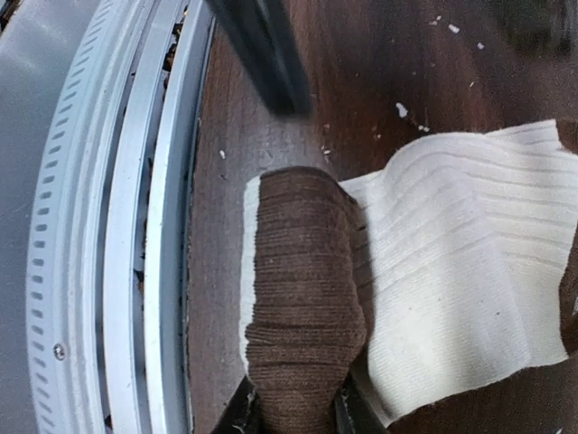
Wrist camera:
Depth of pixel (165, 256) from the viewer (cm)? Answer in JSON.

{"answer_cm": 13}

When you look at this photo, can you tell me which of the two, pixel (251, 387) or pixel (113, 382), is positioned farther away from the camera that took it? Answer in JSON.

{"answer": "pixel (113, 382)"}

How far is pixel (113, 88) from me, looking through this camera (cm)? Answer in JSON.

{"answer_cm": 16}

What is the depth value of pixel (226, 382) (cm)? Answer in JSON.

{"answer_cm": 11}

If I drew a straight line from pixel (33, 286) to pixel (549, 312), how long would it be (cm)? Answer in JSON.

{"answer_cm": 27}

